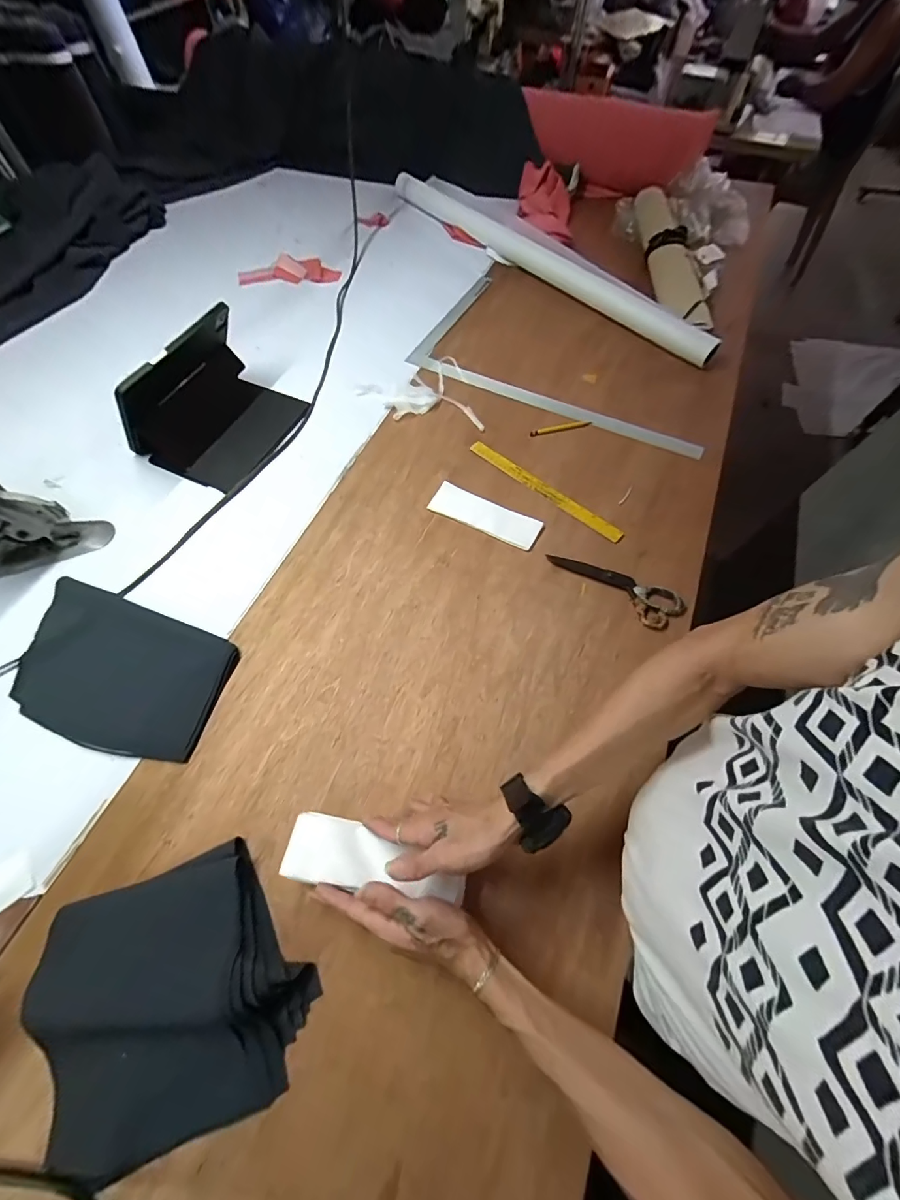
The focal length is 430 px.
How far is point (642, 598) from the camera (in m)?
0.627
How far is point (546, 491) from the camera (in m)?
0.726
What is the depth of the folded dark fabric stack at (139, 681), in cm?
58.9
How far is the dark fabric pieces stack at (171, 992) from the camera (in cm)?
41.9
